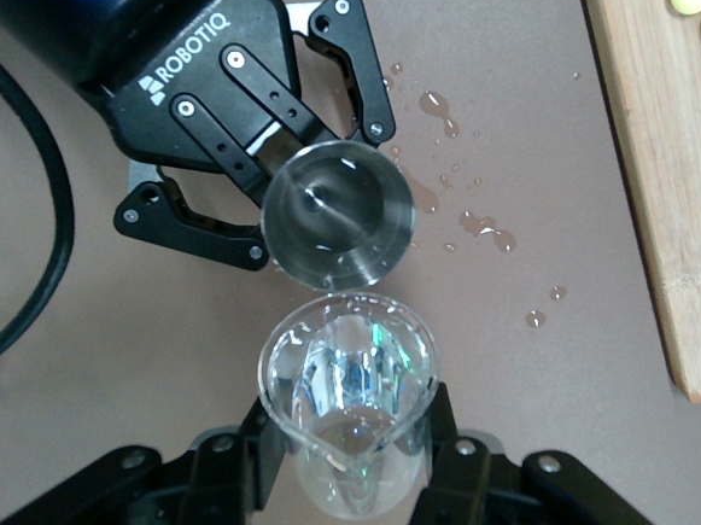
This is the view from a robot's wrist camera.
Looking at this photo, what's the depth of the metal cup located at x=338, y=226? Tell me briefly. That's 14.0 centimetres.
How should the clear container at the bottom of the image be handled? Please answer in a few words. Gently, keeping it upright
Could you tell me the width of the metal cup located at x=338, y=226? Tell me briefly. I'd say 4.3 centimetres.
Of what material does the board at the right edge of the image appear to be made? The board appears to be made of light-coloured wood.
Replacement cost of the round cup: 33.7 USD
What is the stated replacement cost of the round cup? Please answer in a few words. 33.7 USD
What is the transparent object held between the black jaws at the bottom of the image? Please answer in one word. Beaker
